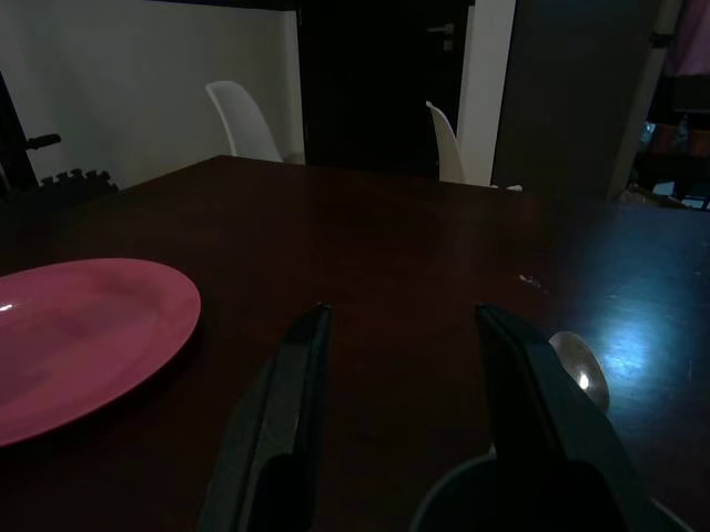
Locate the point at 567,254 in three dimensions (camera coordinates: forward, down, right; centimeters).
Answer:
(45.6, 0.1, 21.1)

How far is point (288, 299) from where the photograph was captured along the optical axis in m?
0.38

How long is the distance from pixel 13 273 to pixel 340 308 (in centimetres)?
31.5

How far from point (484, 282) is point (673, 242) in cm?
23.8

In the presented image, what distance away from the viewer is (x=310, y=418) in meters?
0.07

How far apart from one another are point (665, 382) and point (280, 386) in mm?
309

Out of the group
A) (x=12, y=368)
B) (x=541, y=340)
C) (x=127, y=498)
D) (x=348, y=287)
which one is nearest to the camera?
(x=541, y=340)

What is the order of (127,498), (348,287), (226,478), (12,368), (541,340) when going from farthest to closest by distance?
(348,287) → (12,368) → (127,498) → (541,340) → (226,478)

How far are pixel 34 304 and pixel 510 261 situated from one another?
0.42m

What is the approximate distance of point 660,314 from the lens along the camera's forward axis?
361mm

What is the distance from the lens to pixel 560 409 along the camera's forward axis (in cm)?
7.1

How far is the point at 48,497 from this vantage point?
21.5cm

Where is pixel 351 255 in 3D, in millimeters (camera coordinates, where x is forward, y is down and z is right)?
(455, 2, -8)

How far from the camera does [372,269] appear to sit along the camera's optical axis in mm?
428

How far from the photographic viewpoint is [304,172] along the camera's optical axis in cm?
74.2

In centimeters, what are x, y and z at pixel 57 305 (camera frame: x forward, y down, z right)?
(35.8, 4.3, -24.4)

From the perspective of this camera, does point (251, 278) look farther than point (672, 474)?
Yes

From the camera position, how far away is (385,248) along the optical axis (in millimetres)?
468

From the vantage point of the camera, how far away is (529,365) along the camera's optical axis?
0.08 metres

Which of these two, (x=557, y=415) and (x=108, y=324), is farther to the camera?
(x=108, y=324)

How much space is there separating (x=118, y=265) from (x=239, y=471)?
390 millimetres

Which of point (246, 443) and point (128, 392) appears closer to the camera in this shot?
point (246, 443)

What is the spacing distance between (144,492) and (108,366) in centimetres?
11.1
